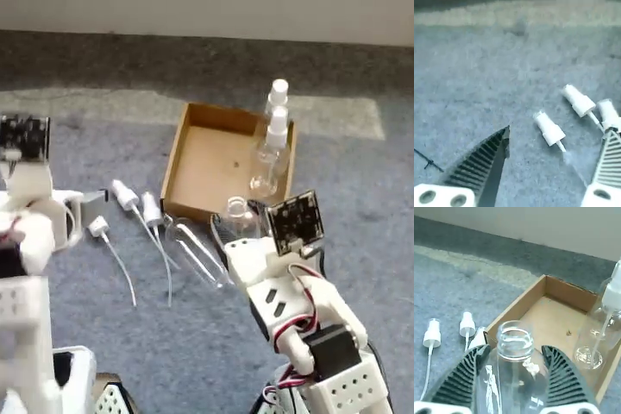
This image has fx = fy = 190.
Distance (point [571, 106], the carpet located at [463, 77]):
16 cm
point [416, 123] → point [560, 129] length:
20 cm
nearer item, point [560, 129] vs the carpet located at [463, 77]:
Point [560, 129]
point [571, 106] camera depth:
25 cm
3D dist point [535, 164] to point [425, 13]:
31 cm
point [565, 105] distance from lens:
25 cm
